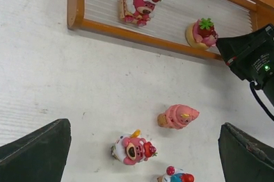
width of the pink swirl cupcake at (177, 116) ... 0.037 m.
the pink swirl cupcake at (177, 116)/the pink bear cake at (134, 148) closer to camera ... The pink bear cake.
